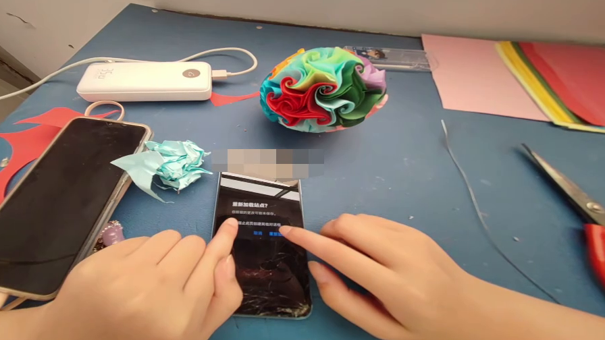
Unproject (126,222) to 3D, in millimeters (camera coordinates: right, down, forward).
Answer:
(-147, 62, 157)

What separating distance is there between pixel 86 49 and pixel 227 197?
1.162 feet

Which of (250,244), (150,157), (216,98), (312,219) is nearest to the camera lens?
(150,157)

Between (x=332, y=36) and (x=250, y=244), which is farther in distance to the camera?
(x=332, y=36)

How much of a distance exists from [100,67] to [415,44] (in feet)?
1.54

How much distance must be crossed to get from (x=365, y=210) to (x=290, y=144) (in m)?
0.11

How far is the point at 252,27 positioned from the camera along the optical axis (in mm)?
327

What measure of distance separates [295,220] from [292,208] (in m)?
0.01

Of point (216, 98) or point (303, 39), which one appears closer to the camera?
point (216, 98)

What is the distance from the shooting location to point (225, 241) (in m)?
0.14

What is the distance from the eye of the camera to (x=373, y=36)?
0.38 m

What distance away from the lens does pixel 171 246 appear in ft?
0.39

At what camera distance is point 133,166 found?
0.456ft

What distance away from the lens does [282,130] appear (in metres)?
0.24

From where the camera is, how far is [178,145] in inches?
6.35

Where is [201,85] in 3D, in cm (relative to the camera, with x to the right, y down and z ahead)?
(-11.0, -12.7, 20.9)

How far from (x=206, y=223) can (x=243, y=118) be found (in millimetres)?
154

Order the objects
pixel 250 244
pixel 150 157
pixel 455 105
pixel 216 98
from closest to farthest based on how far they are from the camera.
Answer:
pixel 150 157 < pixel 250 244 < pixel 216 98 < pixel 455 105

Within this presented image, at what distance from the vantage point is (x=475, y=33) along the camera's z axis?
16.17 inches

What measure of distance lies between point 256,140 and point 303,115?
73mm

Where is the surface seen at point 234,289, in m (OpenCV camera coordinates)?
(-0.038, 0.087, 0.124)

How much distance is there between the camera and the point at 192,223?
17.5 cm

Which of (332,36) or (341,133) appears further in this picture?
(332,36)
